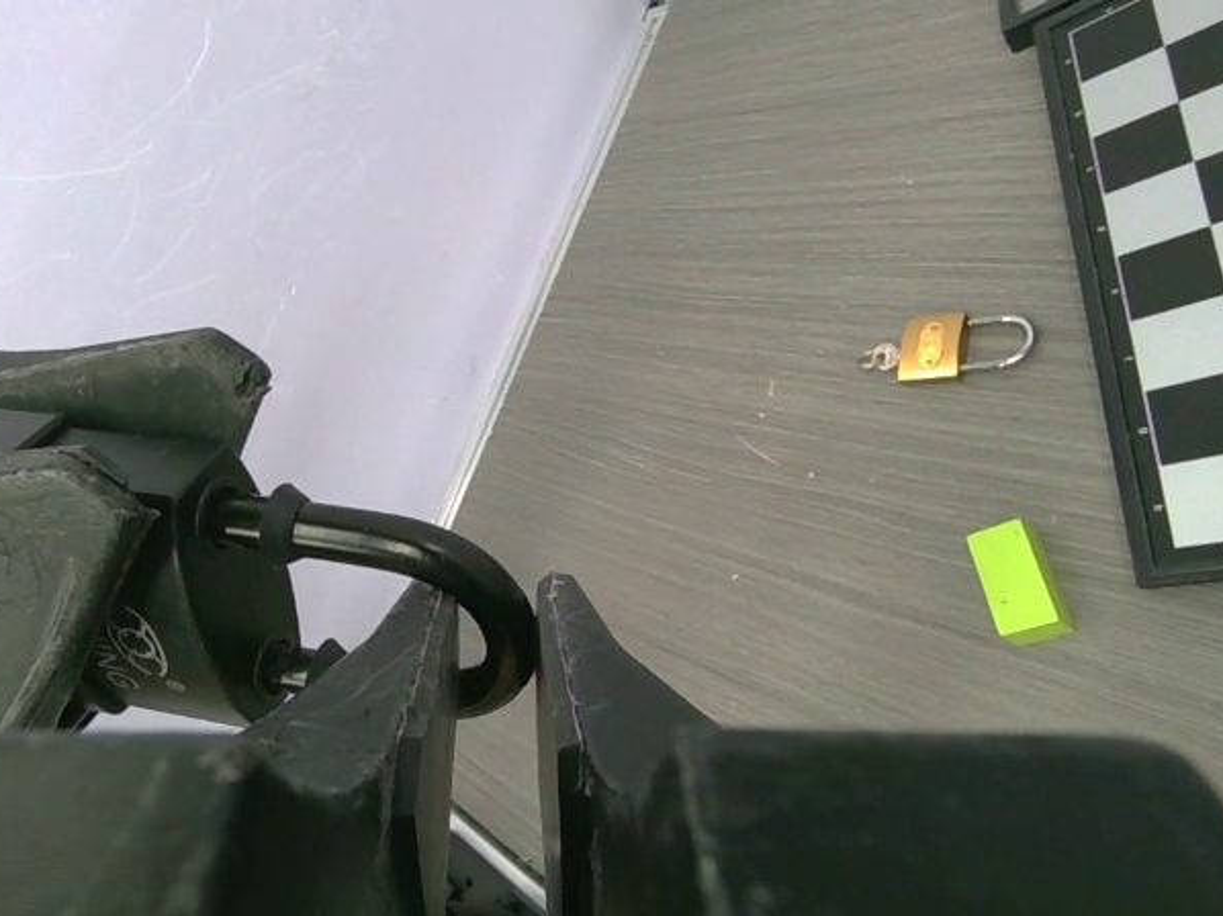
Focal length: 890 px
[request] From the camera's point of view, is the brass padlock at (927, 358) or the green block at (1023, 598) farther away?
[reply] The brass padlock
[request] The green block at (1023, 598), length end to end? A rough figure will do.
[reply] Approximately 5 cm
